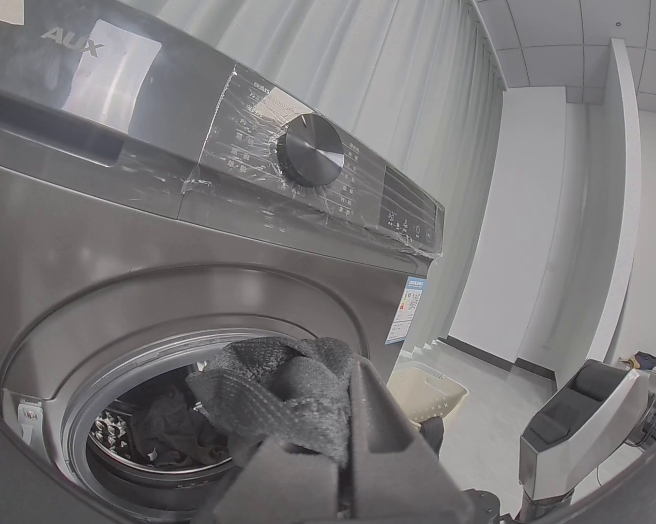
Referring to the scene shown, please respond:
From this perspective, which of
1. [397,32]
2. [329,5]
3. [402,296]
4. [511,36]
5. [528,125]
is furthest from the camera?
[528,125]

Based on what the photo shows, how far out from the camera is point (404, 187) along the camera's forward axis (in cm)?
30.6

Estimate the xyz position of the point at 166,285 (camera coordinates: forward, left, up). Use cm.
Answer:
(17.0, 12.0, -2.0)

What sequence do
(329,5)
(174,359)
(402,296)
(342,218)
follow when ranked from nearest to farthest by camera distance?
(174,359)
(342,218)
(402,296)
(329,5)

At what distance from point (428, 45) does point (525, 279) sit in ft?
6.901

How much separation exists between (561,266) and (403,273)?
8.302 feet

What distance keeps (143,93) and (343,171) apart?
0.575ft

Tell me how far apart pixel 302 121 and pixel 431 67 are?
1474 mm

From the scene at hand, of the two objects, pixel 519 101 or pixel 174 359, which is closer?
pixel 174 359

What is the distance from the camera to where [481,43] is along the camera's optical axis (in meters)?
1.519

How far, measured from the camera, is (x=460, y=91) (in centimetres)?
138.3

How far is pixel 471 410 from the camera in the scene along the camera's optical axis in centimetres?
125.1

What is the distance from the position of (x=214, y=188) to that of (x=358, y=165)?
145mm

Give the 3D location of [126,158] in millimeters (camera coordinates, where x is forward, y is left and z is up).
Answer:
(119, 123, 58)

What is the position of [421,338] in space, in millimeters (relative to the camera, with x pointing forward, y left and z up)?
(1970, -757, -639)

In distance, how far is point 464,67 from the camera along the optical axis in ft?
4.457

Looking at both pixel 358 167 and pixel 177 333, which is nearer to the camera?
pixel 177 333

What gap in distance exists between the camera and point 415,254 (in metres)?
0.352

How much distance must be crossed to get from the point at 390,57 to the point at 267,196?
3.895ft

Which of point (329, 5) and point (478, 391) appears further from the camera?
point (478, 391)

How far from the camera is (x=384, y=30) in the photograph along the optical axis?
835mm

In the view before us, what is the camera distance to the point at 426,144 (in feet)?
4.021

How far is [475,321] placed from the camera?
7.214 ft
